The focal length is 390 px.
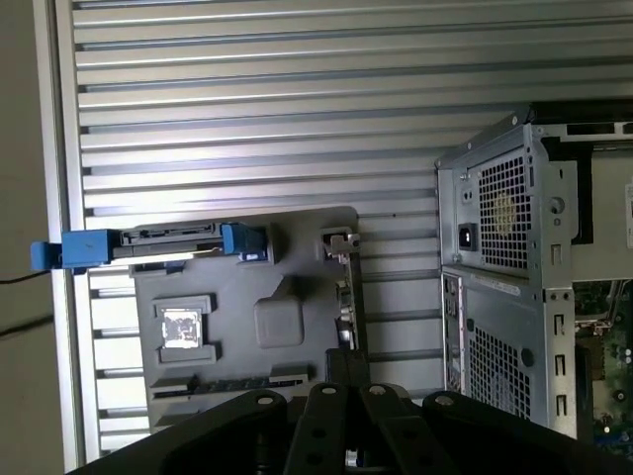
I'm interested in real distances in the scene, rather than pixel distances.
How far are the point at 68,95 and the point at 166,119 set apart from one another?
0.321 ft

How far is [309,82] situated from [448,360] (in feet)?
0.96

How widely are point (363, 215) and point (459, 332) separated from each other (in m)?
0.14

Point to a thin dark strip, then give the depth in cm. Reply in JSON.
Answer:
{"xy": [227, 381], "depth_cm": 37.1}

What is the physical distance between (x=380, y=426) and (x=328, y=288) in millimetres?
278

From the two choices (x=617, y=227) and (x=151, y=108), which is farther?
(x=151, y=108)

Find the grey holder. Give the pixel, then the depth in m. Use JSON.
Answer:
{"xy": [306, 228], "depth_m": 0.370}

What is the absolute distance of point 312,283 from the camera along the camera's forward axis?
37.0 centimetres

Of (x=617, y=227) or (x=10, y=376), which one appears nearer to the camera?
(x=617, y=227)

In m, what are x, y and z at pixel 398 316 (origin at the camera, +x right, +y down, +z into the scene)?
(0.079, 0.072, 0.380)

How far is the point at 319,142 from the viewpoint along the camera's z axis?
376mm

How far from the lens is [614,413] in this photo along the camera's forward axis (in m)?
0.37

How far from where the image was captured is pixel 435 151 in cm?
37.6

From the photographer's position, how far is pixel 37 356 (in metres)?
1.18

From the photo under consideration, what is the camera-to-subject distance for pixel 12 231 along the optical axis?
1156 mm

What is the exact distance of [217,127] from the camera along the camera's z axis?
1.232 feet

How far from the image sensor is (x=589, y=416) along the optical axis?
8.78 inches

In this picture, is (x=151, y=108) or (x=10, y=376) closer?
(x=151, y=108)

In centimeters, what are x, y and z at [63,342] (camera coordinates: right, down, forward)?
(-24.7, 9.9, 37.7)
